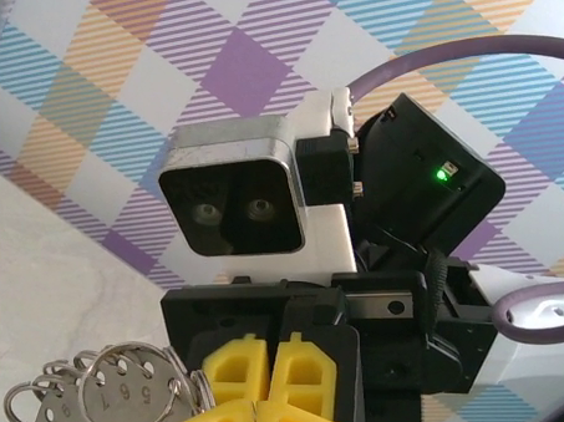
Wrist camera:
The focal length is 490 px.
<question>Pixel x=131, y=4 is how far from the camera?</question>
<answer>Depth: 63.0 cm.</answer>
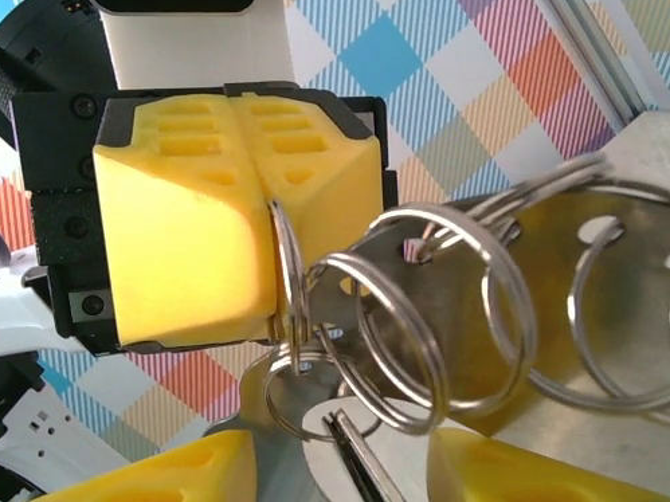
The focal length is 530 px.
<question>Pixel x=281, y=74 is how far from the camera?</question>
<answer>Depth: 14.5 cm.</answer>
